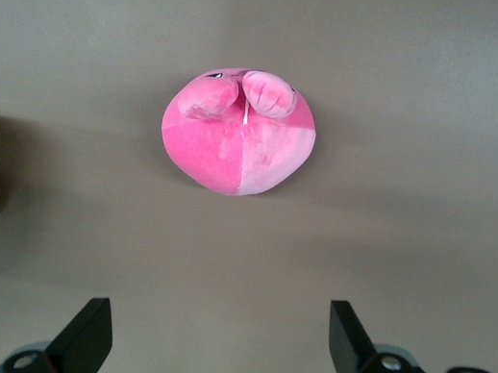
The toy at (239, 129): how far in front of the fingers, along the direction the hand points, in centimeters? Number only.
22.9
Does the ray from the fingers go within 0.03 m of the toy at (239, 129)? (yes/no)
No
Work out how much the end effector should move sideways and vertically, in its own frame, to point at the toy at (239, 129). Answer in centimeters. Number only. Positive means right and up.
[0.3, 8.0]
